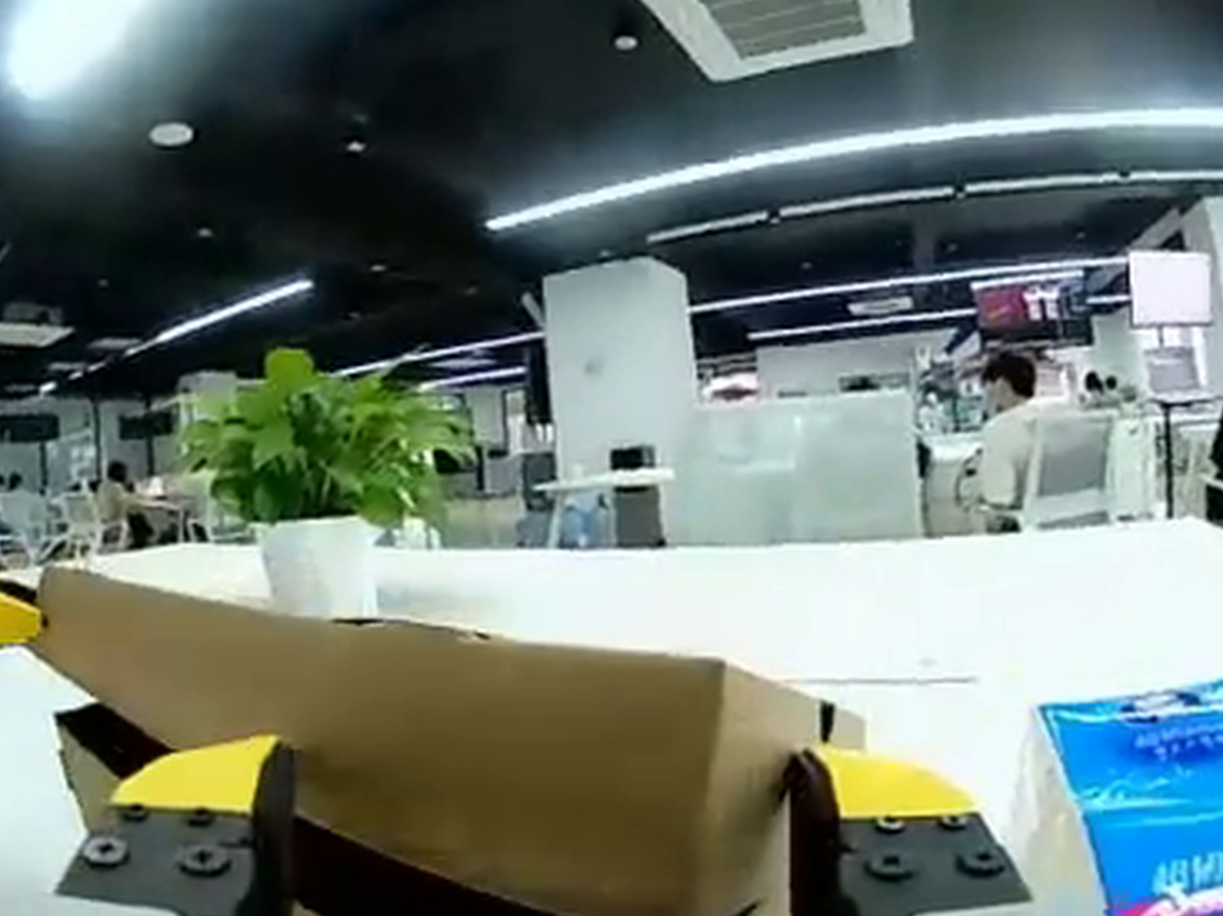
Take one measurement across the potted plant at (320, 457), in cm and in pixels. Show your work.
Actual size ≈ 25.5 cm
Opposite edges: (262, 547), (375, 374)
Size in pixels = √((375 − 262)² + (547 − 374)²) = 207 px
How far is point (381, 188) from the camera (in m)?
3.852
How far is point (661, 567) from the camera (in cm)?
99.9
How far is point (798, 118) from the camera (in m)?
3.253
